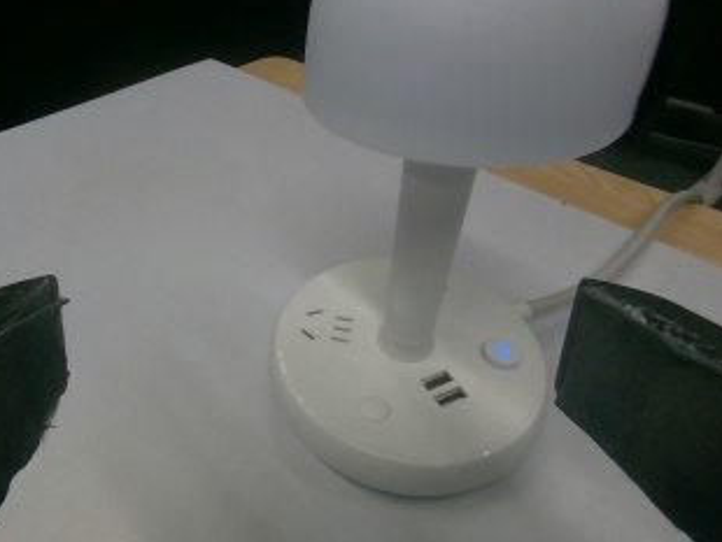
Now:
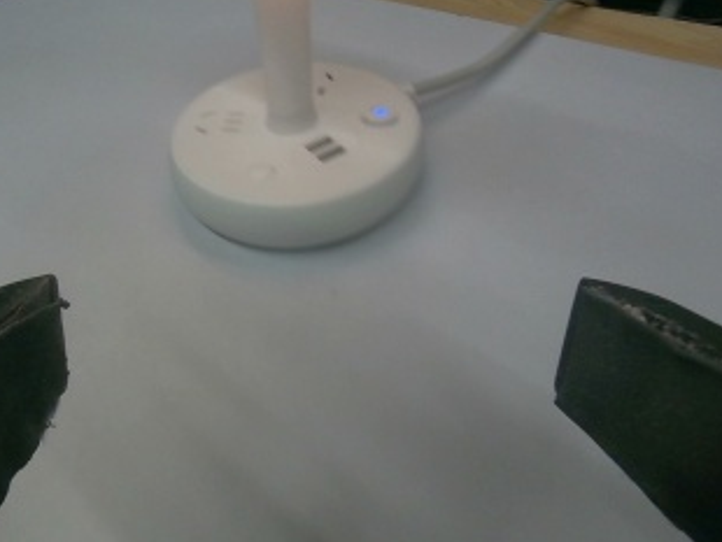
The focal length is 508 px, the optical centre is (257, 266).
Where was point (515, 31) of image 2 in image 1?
[630, 238]
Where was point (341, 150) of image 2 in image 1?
[461, 394]
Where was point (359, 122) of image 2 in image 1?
[479, 358]
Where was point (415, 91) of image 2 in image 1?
[531, 313]
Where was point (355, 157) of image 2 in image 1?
[475, 406]
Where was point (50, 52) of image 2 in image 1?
[143, 172]
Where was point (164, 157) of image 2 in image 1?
[255, 331]
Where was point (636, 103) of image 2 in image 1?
out of view
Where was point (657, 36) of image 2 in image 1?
out of view
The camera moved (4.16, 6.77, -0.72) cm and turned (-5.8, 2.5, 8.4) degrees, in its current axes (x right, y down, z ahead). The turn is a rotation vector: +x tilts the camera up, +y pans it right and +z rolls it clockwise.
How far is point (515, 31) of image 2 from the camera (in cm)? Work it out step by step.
Match in image 1: (630, 238)
Lens distortion: small
Without the rotation = (630, 238) rotated by (5.8, -2.5, -8.4) degrees = (591, 136)
Parallax in y = 136 - 31 = 105 px
Pixels from centre = 136 - 266 = -130 px
Depth = (focal length * move down - pixels from centre * move ahead) / parallax = (508 * 6.77 - (-130) * (-0.72)) / 105 = (3439.16 - 93.6) / 105 = 3345.56 / 105 = 31.9 cm
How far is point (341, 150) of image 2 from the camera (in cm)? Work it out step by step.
Match in image 1: (461, 394)
Lens distortion: small
Without the rotation = (461, 394) rotated by (5.8, -2.5, -8.4) degrees = (445, 311)
Parallax in y = 311 - 150 = 161 px
Pixels from centre = 311 - 266 = 45 px
Depth = (focal length * move down - pixels from centre * move ahead) / parallax = (508 * 6.77 - 45 * (-0.72)) / 161 = (3439.16 - (-32.4)) / 161 = 3471.56 / 161 = 21.6 cm
